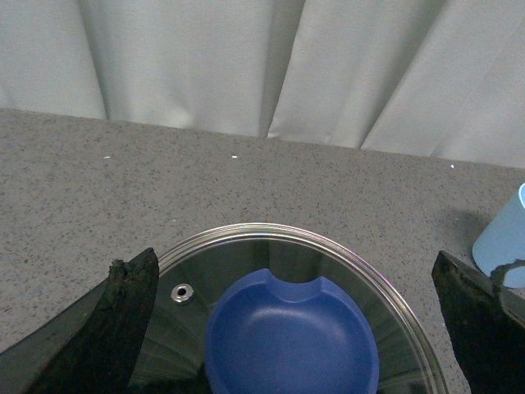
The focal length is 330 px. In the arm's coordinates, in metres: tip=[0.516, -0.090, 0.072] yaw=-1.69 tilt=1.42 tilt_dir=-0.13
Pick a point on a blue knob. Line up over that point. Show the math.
Blue knob: pixel (290, 344)
Going straight down, the gripper lands at: (282, 306)
Offset right in the image ≈ 0.003 m
Offset up in the image ≈ -0.012 m
Image right, in the arm's axes = (cos(yaw), sin(yaw)) = (cos(-1.69), sin(-1.69)) = (-0.119, -0.993)
Image up, in the arm's axes = (-sin(yaw), cos(yaw)) = (0.993, -0.119)
Move = offset right * image right + offset up * image up = 0.003 * (-0.119, -0.993) + (-0.012) * (0.993, -0.119) = (-0.012, -0.002) m
Target = tip + move = (0.516, -0.090) + (-0.012, -0.002) = (0.504, -0.092) m
Distance to move = sqrt((-0.012)^2 + (-0.002)^2) = 0.012 m
Already lined up (within 0.02 m)? 0.012 < 0.02, so yes
